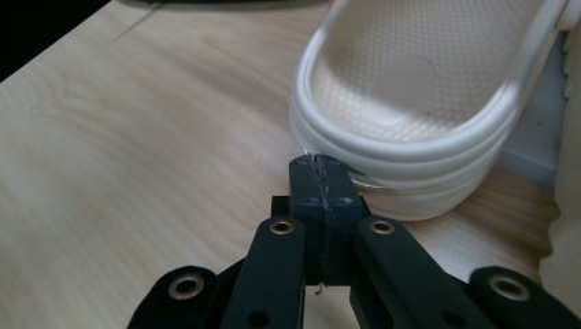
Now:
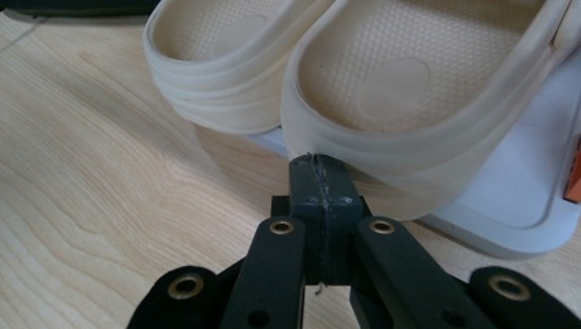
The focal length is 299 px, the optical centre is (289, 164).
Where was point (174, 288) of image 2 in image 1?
on the gripper
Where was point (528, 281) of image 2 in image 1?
on the gripper
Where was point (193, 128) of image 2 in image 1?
hidden
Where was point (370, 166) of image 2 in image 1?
moved
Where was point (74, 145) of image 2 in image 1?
[214, 133]
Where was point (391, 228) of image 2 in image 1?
on the gripper
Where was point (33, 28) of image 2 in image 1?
[149, 14]
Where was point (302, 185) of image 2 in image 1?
on the gripper
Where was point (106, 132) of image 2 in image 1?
[248, 120]
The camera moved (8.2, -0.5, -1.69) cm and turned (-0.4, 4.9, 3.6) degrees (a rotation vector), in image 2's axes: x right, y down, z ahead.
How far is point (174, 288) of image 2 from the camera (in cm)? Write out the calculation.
In image 1: it moves with the camera, so can't triangulate
Depth ≈ 5.6 cm
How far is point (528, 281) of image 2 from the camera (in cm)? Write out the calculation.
In image 1: it moves with the camera, so can't triangulate
Depth ≈ 5.6 cm
